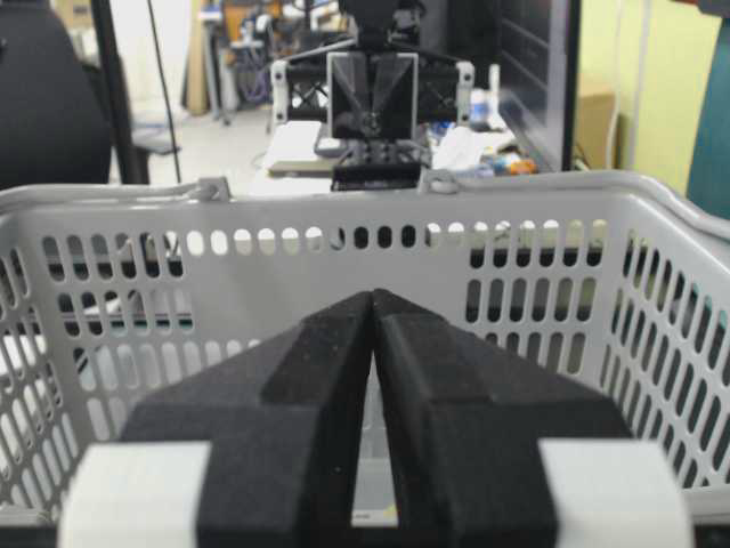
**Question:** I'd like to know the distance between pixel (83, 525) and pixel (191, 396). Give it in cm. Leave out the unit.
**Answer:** 1.9

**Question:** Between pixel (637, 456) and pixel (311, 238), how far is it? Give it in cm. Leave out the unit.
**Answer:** 37.0

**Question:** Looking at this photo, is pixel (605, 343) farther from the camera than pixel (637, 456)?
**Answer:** Yes.

